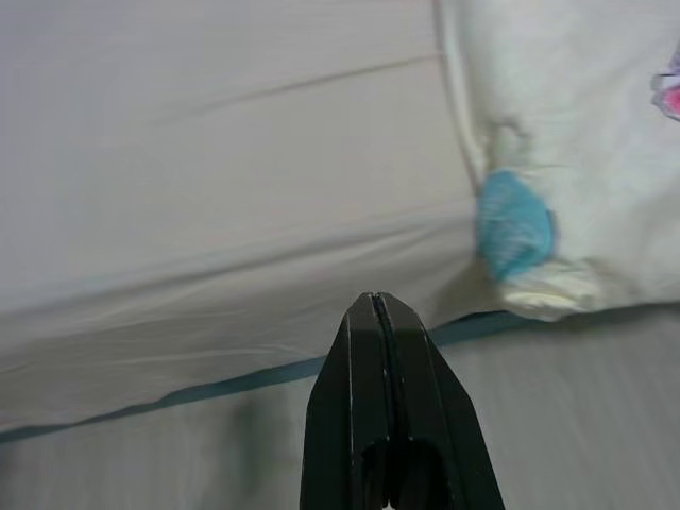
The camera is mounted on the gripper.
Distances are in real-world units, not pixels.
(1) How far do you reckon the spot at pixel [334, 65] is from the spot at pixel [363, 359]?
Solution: About 44.0 centimeters.
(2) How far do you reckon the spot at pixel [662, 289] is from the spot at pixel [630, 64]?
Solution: About 21.0 centimeters.
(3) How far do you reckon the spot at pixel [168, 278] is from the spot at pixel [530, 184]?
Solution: About 30.2 centimeters.
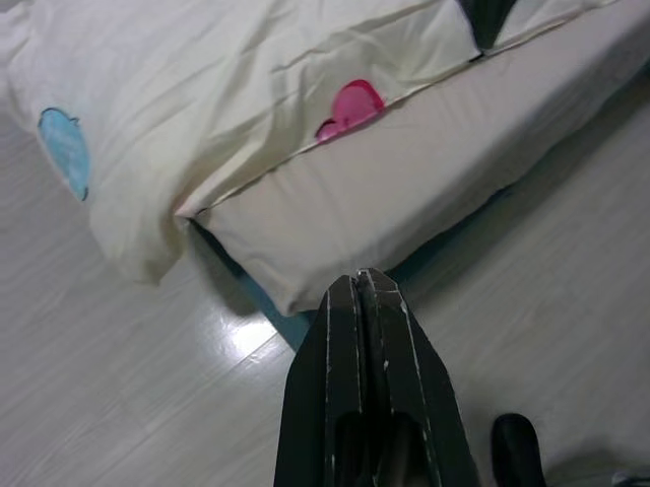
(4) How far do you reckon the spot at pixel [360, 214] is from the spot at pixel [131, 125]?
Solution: About 23.2 centimeters.
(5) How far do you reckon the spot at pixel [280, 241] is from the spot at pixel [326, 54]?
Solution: About 17.9 centimeters.
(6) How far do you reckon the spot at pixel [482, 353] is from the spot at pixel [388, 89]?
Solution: About 56.5 centimeters.
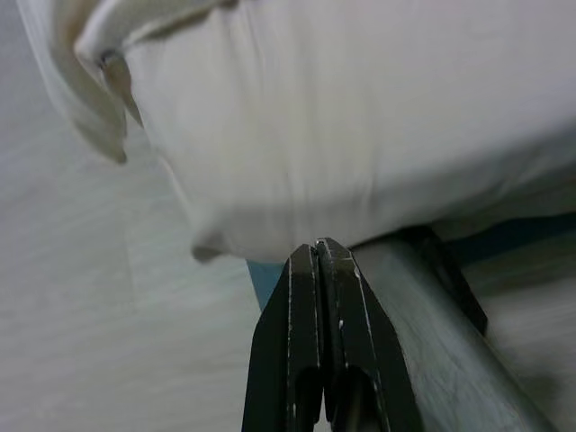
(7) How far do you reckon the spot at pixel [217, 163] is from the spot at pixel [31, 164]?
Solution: About 83.7 centimeters.
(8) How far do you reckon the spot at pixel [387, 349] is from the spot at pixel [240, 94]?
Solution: About 15.4 centimeters.
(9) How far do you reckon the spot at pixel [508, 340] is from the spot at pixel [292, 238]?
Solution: About 46.0 centimeters.
